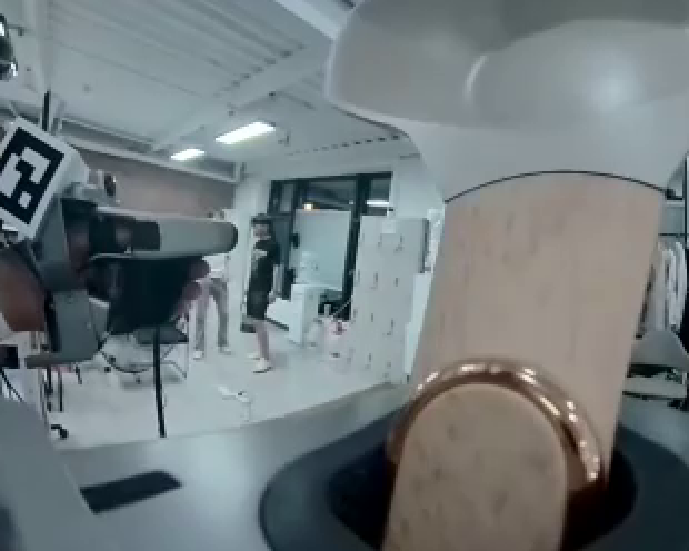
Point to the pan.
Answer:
(603,41)

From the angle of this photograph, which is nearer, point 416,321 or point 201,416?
point 201,416

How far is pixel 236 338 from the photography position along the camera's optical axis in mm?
5321

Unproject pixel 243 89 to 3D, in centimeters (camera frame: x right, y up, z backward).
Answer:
(-111.4, 175.3, -321.0)

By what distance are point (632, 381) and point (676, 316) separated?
65.6 centimetres

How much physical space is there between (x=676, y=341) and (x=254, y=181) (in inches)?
287.55

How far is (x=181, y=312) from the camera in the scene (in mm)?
330

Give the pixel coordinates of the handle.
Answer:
[514,307]

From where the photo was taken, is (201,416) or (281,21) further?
(201,416)

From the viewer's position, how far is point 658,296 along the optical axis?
1.89 metres

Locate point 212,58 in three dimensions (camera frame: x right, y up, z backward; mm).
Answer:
(-1354, 1863, -2859)

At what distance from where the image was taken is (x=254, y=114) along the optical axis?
13.444ft

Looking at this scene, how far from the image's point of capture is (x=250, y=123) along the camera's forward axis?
3551 millimetres

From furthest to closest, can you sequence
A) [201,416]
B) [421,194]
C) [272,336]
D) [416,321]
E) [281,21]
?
1. [272,336]
2. [421,194]
3. [416,321]
4. [201,416]
5. [281,21]

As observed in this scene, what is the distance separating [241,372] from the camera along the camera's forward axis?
13.410ft

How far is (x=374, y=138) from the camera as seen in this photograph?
451.0 cm

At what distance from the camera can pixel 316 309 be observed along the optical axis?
5428mm

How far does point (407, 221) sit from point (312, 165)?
2752mm

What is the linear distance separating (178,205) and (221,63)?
412.3 centimetres
